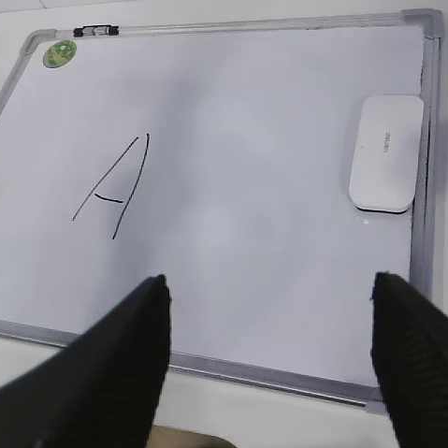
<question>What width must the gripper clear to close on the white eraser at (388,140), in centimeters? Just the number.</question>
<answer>5.8</answer>
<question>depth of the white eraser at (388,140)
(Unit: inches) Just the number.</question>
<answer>17.8</answer>
